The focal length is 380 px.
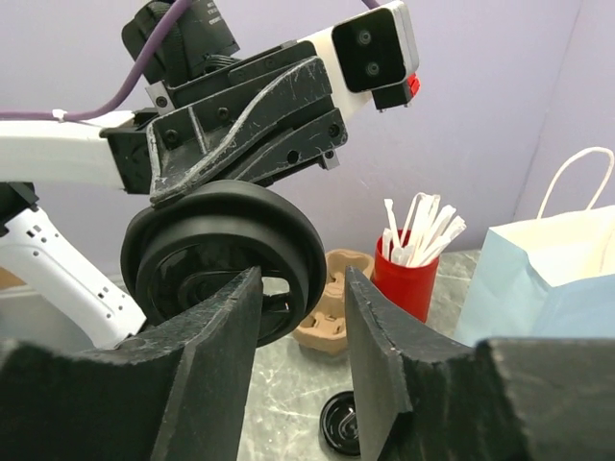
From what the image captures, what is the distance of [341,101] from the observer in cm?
24.0

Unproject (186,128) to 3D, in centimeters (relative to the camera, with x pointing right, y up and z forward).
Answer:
(-6.8, 5.4, 20.1)

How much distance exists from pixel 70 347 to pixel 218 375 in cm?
71.9

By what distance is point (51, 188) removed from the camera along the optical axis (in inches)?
26.82

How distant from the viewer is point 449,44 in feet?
2.116

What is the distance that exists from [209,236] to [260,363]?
1.765 feet

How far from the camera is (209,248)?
0.489ft

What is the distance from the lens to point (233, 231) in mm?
139

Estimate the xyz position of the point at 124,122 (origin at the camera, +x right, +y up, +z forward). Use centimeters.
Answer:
(-16.0, 8.9, 31.4)

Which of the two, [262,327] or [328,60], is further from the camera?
[328,60]

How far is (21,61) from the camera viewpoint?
1.900 feet

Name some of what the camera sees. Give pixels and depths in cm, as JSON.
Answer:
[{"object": "red stirrer cup", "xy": [408, 274], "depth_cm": 60.0}]

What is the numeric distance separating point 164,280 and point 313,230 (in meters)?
0.065

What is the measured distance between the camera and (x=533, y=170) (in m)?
0.812

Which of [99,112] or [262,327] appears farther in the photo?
[99,112]

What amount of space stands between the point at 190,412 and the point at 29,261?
454 mm

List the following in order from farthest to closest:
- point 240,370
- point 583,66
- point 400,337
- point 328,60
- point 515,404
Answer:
point 583,66
point 328,60
point 240,370
point 400,337
point 515,404

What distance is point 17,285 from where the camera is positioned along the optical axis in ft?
2.580
